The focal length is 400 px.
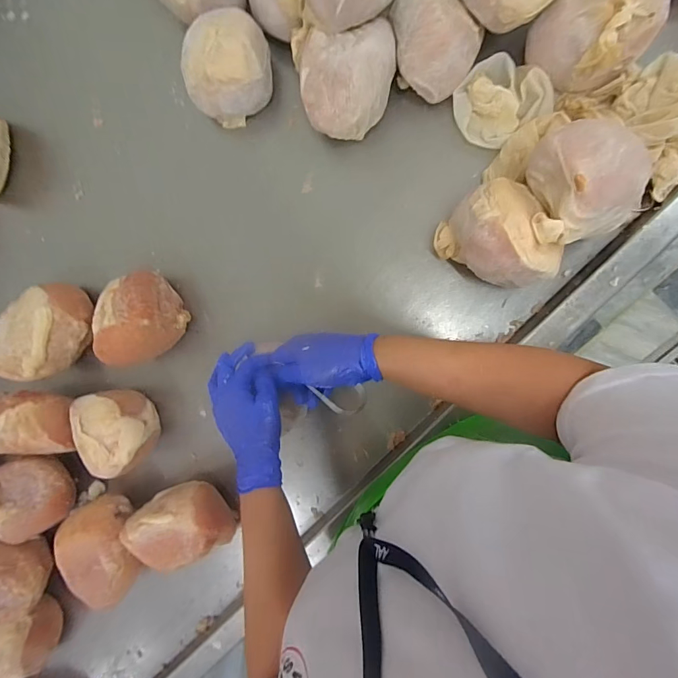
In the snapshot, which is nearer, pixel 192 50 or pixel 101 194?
pixel 192 50

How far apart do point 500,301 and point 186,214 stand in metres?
0.49

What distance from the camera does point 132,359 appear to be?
22.76 inches

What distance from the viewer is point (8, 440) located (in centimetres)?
56.7

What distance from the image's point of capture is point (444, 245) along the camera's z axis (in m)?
0.52

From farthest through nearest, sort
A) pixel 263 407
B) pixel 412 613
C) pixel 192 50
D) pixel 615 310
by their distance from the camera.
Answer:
pixel 615 310, pixel 192 50, pixel 263 407, pixel 412 613

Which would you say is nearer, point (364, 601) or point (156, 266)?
point (364, 601)

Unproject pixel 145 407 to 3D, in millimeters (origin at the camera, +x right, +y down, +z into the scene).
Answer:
(-299, 106, 617)

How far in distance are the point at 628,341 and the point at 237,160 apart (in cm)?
127.1

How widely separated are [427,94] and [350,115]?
11.1 cm

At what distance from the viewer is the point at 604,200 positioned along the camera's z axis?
40.5cm

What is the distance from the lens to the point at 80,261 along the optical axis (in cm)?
63.7

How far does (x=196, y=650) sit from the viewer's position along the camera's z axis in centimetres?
59.3

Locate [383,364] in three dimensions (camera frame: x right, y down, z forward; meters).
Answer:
(0.043, 0.025, 0.387)

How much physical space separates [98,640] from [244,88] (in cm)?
90.5

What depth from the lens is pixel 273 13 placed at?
0.53 m

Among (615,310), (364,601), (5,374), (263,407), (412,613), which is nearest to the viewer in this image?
(412,613)

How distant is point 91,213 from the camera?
64.7cm

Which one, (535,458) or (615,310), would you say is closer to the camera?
(535,458)

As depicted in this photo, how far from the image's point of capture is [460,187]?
21.71 inches

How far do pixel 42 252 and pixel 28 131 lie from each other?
19.2 cm

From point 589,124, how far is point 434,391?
31.6cm

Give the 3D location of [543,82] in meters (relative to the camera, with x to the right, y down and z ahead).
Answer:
(0.253, -0.318, 0.494)
